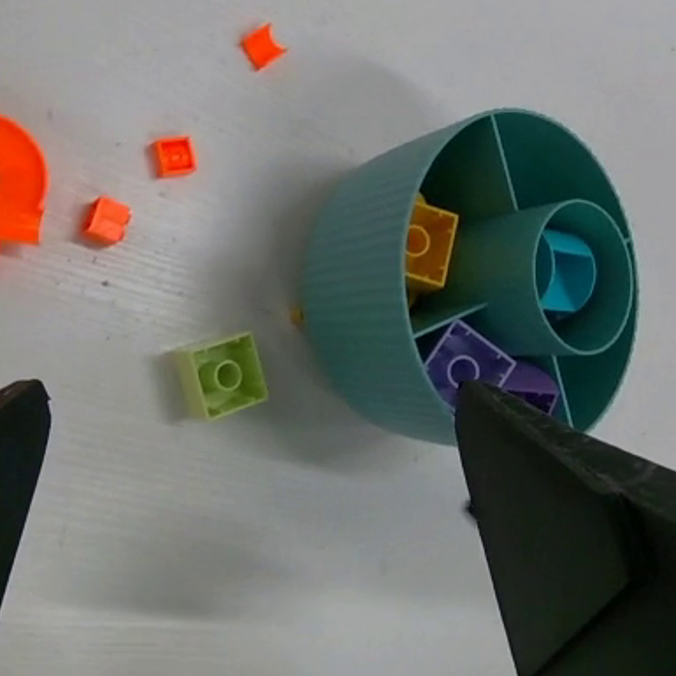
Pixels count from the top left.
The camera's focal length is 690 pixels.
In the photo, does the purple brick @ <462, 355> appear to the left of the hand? no
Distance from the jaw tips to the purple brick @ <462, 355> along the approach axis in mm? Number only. 81
